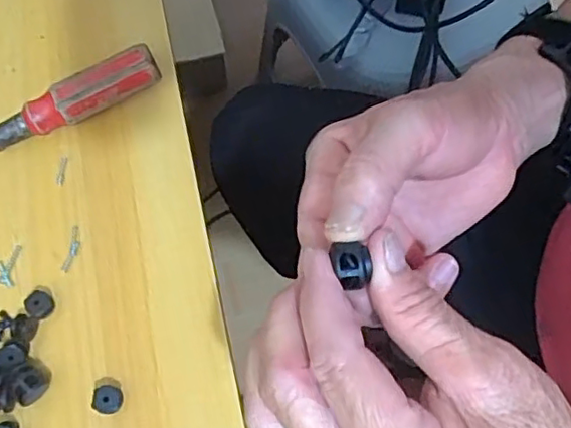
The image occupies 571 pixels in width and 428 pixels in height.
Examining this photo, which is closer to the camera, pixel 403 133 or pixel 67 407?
pixel 403 133

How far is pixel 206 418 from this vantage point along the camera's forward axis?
0.30m

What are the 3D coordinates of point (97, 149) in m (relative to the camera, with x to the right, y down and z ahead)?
(-0.111, -0.038, 0.354)

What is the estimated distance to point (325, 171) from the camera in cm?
24.9

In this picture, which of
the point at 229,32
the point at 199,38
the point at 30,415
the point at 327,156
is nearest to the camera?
the point at 327,156

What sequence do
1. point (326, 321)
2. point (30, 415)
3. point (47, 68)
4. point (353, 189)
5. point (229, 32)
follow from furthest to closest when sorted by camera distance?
point (229, 32) → point (47, 68) → point (30, 415) → point (353, 189) → point (326, 321)

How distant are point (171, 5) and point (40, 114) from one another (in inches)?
15.80

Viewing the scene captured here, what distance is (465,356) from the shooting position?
191 mm

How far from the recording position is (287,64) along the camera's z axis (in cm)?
87.3

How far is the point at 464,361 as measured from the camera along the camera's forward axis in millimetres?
191

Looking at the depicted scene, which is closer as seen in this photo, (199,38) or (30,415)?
(30,415)

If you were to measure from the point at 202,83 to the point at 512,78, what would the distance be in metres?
0.65

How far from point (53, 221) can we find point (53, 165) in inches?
1.40

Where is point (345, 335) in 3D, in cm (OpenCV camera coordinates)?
(1.9, 3.7, 18.9)

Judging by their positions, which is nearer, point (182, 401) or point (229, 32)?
point (182, 401)

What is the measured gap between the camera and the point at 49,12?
395 mm

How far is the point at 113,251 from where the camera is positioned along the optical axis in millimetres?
331

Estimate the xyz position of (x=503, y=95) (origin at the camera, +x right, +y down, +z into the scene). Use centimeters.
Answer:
(9.3, -5.1, 26.2)

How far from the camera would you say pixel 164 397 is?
0.30 m

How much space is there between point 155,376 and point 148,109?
156 mm

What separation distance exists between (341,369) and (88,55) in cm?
28.6

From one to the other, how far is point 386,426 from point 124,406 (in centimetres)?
17.2

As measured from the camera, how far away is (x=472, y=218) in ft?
0.91
